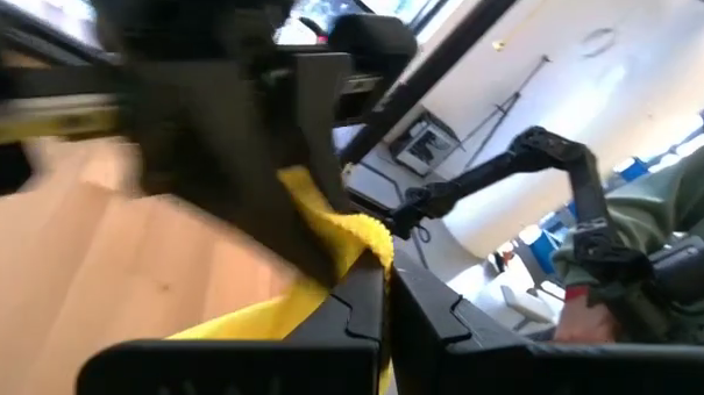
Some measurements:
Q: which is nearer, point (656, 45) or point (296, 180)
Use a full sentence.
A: In the comparison between point (656, 45) and point (296, 180), the closer to the camera is point (296, 180).
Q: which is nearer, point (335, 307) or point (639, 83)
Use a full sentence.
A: In the comparison between point (335, 307) and point (639, 83), the closer to the camera is point (335, 307).
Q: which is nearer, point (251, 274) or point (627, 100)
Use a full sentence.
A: In the comparison between point (251, 274) and point (627, 100), the closer to the camera is point (251, 274).
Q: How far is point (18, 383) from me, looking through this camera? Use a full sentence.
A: Point (18, 383) lies at roughly 31.2 cm from the camera.
